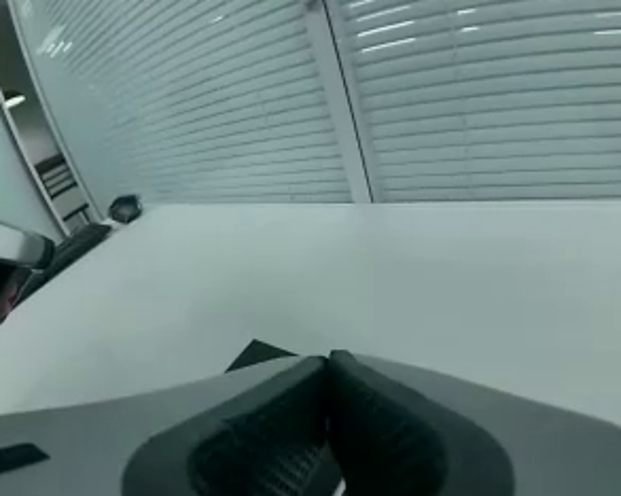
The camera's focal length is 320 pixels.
Distance between the spot at <596, 312> and the spot seen at <263, 352> please
Give it in cm. 32.0 centimeters.
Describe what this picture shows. A wrist or hand-held camera looks past dark gripper fingers at a mostly bare white surface, with glass panels and horizontal blinds behind it.
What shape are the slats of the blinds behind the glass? The slats are long, thin, straight strips.
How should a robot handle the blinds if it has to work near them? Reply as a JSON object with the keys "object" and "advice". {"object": "blinds", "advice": "Avoid pushing or pulling on the thin slats, since they can bend easily, and keep clear of the glass in front of them."}
